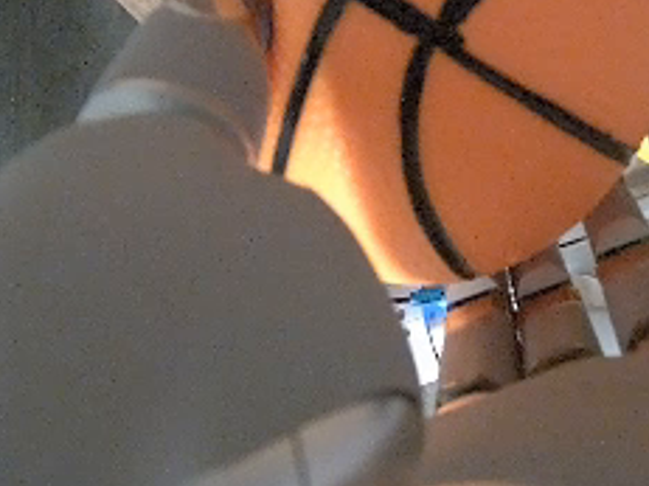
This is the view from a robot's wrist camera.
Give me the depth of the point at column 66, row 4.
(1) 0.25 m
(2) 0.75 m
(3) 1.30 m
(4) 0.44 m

(3) 1.30 m

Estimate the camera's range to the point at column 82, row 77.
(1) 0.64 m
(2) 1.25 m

(2) 1.25 m

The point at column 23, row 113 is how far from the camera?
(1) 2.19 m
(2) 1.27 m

(2) 1.27 m

